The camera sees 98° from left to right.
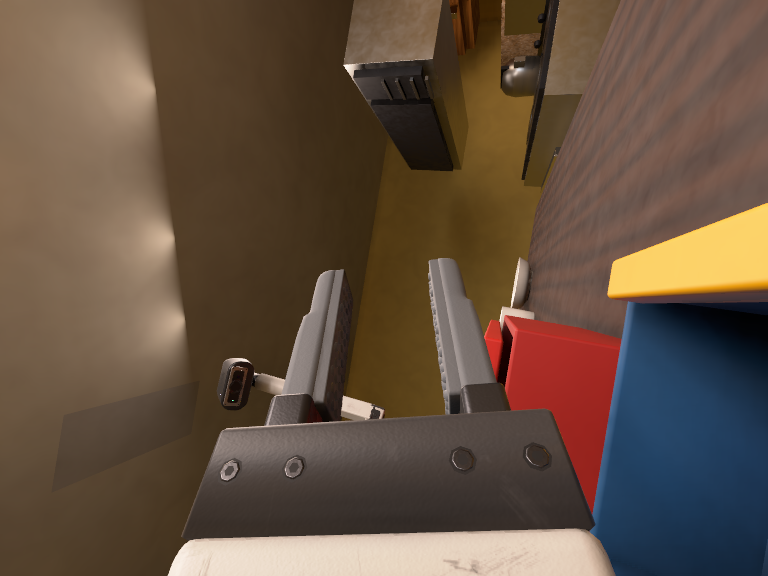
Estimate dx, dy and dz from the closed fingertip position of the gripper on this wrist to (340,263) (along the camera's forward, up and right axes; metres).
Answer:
(4.579, 0.341, -0.612)

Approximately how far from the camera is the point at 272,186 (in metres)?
3.151

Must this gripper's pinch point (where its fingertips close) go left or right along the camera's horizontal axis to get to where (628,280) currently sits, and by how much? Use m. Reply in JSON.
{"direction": "right", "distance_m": 0.082}

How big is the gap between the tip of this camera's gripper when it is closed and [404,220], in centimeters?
545.1

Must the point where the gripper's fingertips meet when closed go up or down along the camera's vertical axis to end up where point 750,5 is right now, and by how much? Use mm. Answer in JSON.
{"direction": "up", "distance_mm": 164}

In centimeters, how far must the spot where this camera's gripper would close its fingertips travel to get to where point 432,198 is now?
544.4

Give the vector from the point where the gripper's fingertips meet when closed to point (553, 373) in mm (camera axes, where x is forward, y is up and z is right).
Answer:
(70, -54, 99)

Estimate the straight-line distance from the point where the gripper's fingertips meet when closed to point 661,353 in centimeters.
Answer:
11.7

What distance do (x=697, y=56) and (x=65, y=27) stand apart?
97.27 inches

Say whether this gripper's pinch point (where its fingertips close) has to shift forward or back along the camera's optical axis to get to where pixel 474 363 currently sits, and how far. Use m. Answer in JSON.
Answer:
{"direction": "back", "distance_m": 0.044}

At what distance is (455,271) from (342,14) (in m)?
4.831

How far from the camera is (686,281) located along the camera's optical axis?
3.12 inches

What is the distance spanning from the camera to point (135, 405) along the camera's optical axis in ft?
7.313

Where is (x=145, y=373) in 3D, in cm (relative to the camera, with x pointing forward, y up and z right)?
(226.0, -57.5, -160.5)

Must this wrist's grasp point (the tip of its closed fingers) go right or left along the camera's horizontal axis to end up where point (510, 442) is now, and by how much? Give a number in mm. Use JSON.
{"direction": "right", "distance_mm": 21}

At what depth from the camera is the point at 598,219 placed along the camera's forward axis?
0.464 m

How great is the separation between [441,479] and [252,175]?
10.548 ft

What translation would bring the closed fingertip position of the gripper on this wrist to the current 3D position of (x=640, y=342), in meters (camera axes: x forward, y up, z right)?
(0.011, -0.026, 0.106)

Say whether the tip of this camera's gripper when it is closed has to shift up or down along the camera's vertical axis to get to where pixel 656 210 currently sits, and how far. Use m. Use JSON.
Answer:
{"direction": "up", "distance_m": 0.062}

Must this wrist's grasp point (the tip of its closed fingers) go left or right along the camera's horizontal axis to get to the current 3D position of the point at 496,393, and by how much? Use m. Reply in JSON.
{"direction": "right", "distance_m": 0.024}
